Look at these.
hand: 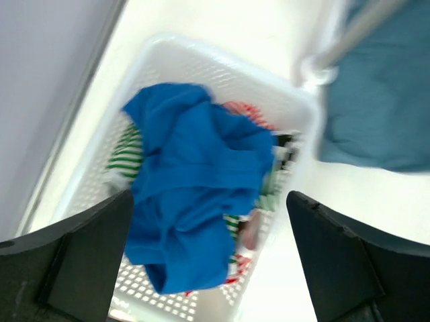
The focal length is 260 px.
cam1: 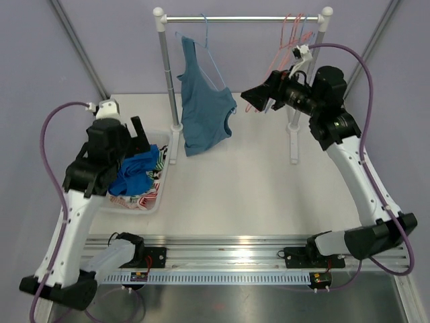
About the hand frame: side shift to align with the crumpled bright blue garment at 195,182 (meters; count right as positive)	-0.020
